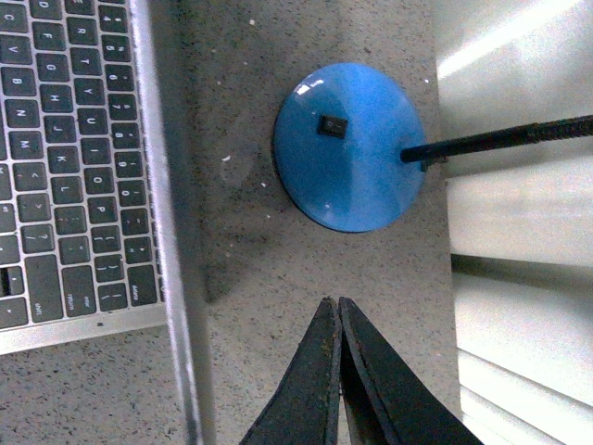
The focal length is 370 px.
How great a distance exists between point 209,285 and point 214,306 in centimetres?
1.6

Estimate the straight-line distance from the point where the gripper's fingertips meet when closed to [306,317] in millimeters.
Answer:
208

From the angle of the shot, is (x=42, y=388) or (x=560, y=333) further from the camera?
(x=560, y=333)

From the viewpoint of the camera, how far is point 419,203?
347mm

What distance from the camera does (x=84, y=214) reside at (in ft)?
0.772

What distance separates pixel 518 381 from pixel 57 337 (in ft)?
1.128

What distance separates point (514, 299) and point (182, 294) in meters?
0.331

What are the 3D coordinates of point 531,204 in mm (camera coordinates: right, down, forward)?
(175, -17, 274)

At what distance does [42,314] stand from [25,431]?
74mm

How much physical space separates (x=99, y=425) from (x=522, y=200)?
1.128ft

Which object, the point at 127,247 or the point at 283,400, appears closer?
the point at 283,400

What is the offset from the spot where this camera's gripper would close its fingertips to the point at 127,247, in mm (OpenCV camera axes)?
(-121, -9, 144)

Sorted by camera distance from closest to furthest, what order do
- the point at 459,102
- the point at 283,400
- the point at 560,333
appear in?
the point at 283,400 < the point at 560,333 < the point at 459,102

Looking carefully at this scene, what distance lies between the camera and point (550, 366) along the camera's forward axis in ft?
0.880

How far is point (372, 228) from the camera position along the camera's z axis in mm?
315

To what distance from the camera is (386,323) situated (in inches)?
13.09

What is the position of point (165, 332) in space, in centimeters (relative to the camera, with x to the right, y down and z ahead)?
(-9.4, 7.5, 26.1)

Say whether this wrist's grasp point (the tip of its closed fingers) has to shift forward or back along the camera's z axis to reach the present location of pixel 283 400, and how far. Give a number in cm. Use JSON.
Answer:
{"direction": "back", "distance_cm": 3.7}

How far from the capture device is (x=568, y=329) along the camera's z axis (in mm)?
262

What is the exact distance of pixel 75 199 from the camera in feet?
0.766

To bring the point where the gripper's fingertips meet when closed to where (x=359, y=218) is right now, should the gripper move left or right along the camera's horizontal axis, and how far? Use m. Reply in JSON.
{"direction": "right", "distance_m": 0.043}

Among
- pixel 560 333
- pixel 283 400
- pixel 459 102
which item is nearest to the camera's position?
pixel 283 400

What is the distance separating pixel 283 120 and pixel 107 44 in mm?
128

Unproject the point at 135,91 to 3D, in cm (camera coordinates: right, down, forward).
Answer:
(-10.9, -9.2, 24.7)

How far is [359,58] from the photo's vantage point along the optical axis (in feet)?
1.057

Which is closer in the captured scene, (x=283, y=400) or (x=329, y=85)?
(x=283, y=400)

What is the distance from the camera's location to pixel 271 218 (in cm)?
29.1
